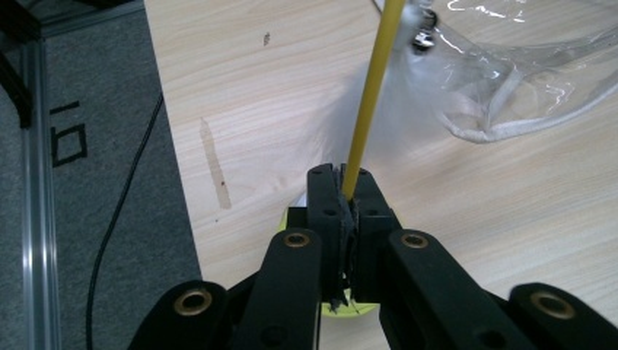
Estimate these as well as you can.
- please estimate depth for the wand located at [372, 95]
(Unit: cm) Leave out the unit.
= 8.6
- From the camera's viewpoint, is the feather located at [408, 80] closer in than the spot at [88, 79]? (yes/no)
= Yes
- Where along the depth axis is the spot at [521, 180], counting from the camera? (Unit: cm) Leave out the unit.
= 26.3
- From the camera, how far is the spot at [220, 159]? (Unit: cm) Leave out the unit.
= 28.3
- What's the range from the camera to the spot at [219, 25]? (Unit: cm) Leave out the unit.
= 32.6
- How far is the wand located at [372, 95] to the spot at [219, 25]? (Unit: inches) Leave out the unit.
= 11.7
